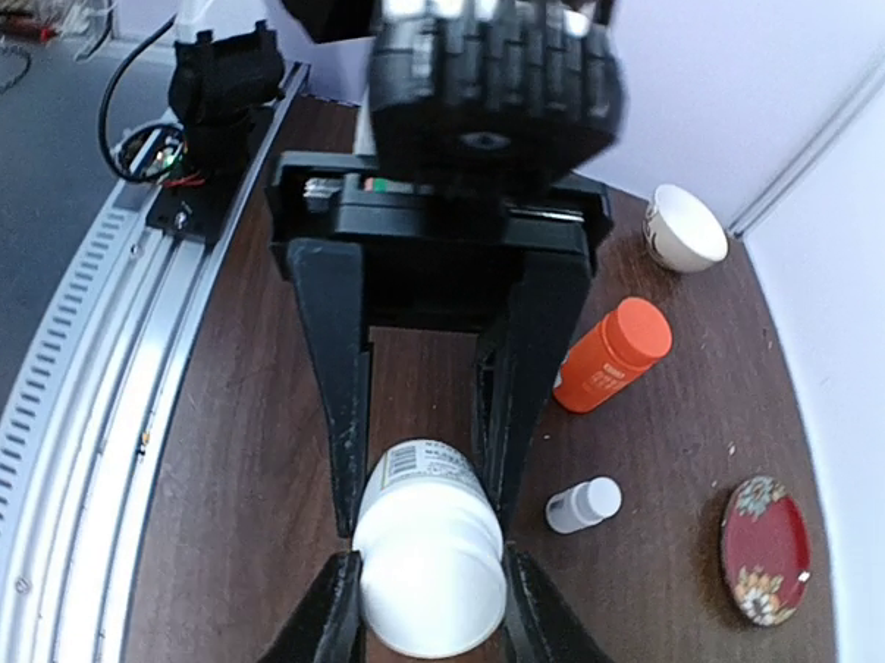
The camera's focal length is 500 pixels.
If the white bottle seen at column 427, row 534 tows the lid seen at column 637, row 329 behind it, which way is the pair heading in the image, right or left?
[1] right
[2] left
[2] left

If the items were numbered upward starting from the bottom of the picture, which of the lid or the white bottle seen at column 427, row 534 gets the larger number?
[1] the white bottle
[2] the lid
[2] the lid

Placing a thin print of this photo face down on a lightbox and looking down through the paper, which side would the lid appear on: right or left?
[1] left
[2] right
[1] left

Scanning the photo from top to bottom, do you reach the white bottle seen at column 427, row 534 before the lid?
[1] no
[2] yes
[1] no

